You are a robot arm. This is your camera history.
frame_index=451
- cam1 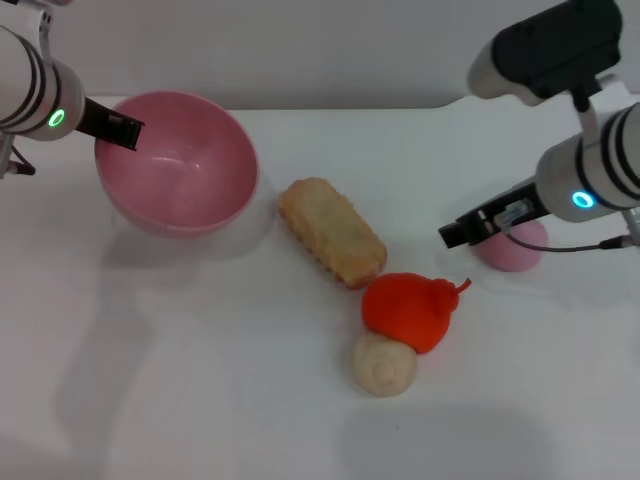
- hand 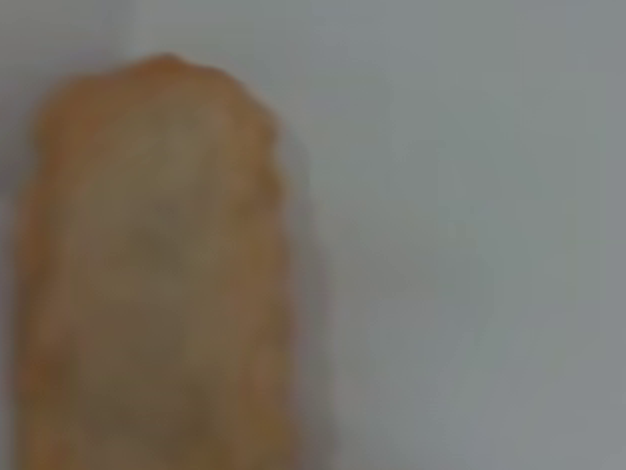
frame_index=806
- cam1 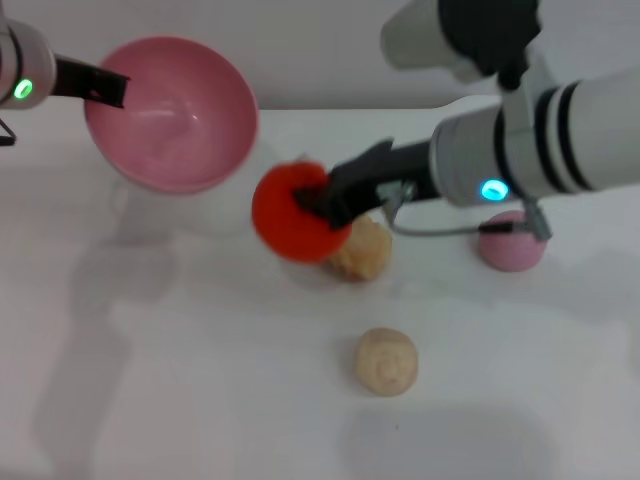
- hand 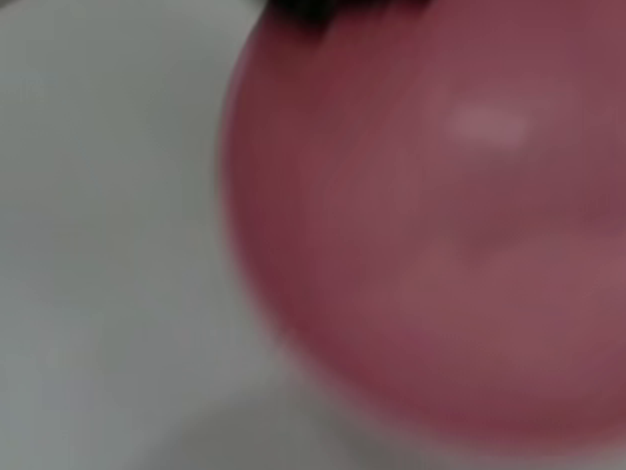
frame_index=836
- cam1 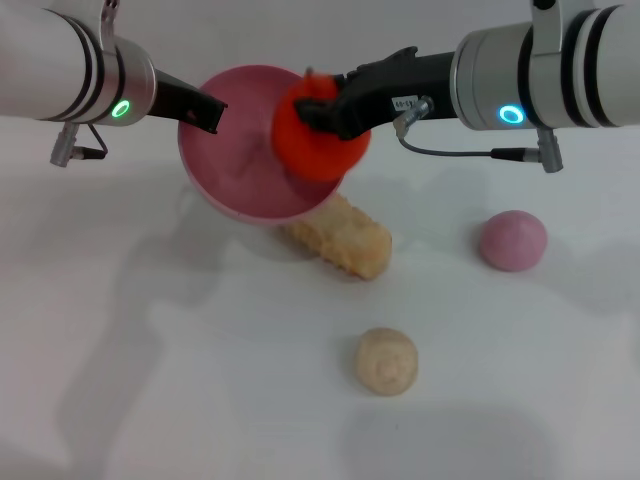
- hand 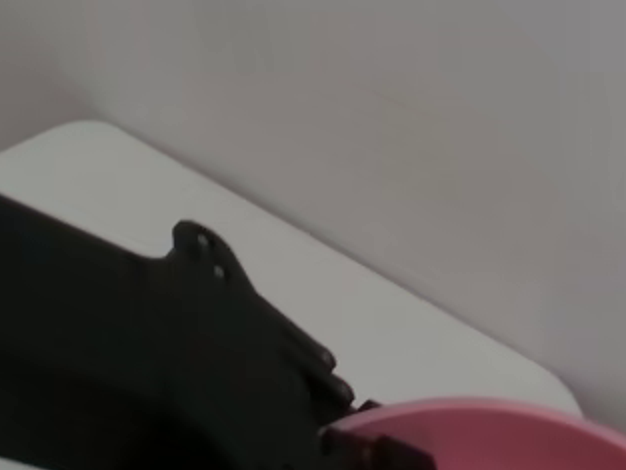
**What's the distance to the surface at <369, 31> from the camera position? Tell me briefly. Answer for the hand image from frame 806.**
Its depth is about 357 mm.

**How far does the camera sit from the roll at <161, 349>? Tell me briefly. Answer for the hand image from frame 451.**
The roll at <161, 349> sits about 265 mm away.

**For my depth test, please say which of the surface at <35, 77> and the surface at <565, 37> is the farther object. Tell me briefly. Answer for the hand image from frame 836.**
The surface at <35, 77>.

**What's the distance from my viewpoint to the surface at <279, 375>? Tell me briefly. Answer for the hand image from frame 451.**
Somewhere near 269 mm.

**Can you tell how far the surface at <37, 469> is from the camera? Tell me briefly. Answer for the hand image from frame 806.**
Roughly 449 mm from the viewpoint.

